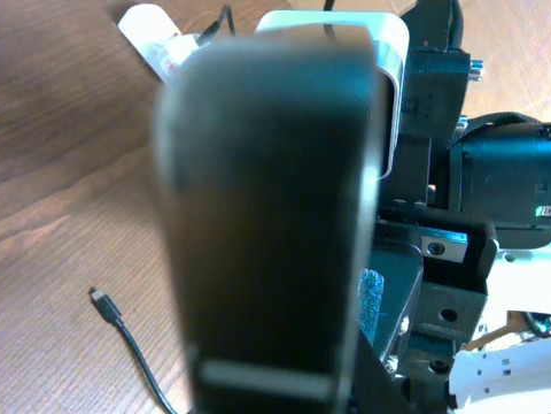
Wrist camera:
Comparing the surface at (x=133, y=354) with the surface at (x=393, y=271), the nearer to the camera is the surface at (x=393, y=271).
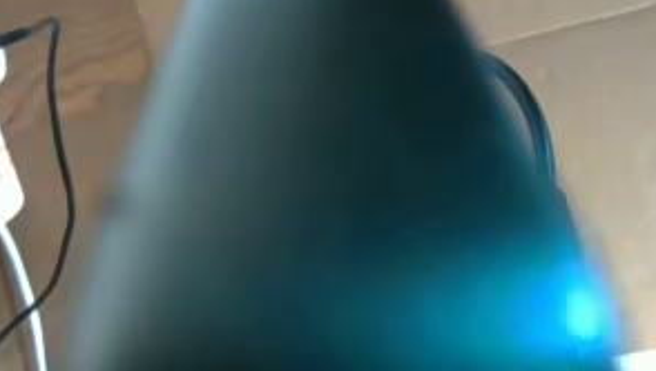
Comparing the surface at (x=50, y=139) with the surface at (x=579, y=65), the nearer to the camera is the surface at (x=50, y=139).
